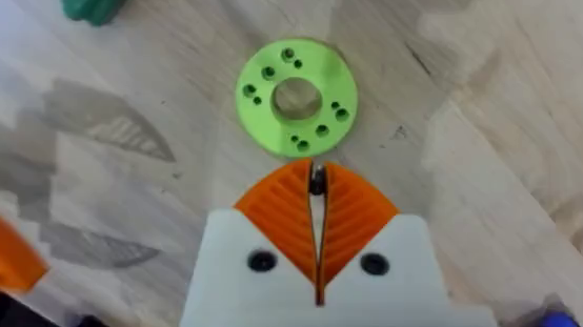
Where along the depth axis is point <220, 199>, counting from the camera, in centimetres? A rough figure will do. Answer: Roughly 34 centimetres.
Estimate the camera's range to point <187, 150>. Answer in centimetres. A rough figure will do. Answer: Roughly 32 centimetres.
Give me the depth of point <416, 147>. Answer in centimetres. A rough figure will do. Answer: Roughly 31 centimetres.
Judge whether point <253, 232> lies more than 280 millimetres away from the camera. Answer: No.
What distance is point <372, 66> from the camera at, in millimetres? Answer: Roughly 283 millimetres.
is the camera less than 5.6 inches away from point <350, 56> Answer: No.
